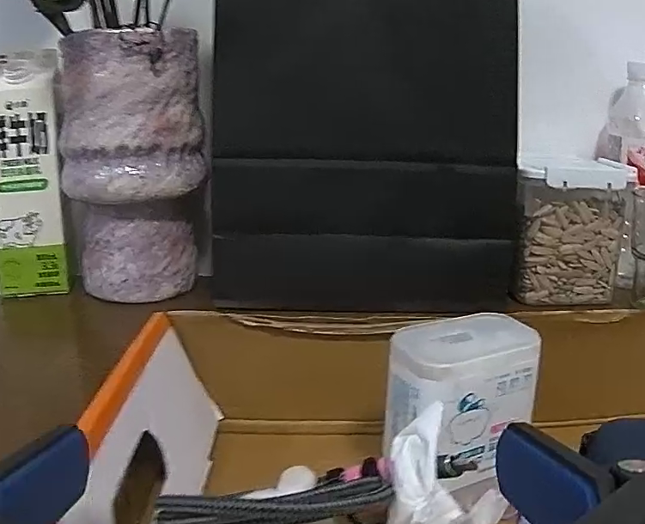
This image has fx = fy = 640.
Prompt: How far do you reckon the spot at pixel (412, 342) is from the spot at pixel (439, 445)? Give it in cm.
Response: 4.6

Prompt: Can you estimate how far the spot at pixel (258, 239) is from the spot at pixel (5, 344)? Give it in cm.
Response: 22.9

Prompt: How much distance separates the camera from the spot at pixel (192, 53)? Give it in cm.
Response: 54.1

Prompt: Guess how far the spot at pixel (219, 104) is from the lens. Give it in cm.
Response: 52.0

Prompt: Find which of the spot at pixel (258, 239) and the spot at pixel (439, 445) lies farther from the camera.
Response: spot at pixel (258, 239)

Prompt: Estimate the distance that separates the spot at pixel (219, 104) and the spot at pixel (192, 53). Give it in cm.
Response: 6.4

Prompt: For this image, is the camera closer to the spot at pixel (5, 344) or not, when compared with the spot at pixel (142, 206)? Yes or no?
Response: Yes

